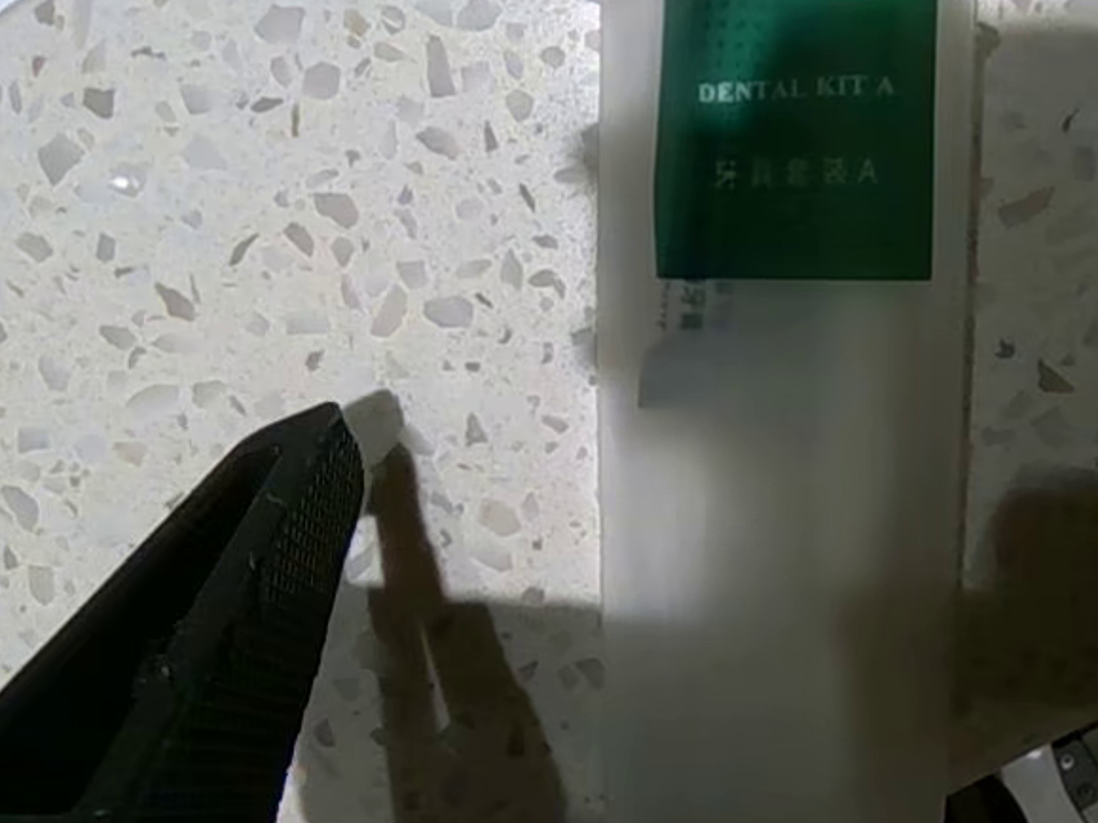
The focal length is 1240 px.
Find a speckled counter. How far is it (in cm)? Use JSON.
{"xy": [63, 294], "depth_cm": 13.8}
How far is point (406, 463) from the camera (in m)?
0.14
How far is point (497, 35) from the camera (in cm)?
12.9
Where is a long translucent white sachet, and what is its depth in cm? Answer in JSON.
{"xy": [793, 126], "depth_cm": 11.3}
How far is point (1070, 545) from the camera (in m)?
0.13
